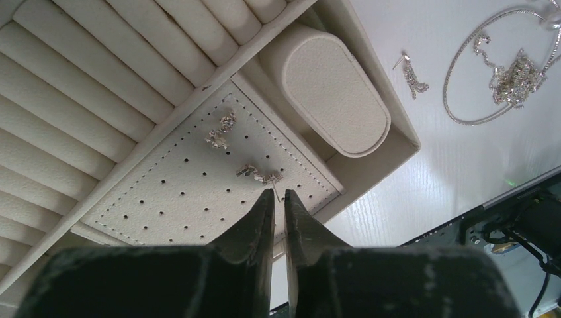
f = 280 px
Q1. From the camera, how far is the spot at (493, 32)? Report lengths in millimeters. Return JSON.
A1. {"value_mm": 236}

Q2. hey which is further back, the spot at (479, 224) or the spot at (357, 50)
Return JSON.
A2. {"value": "spot at (479, 224)"}

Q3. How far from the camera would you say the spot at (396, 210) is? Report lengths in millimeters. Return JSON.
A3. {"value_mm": 327}

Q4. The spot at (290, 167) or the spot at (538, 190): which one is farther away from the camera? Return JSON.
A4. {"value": "spot at (538, 190)"}

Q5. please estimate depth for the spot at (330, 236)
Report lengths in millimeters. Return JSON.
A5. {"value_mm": 85}

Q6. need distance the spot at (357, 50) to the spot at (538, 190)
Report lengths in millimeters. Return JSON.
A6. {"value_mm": 409}

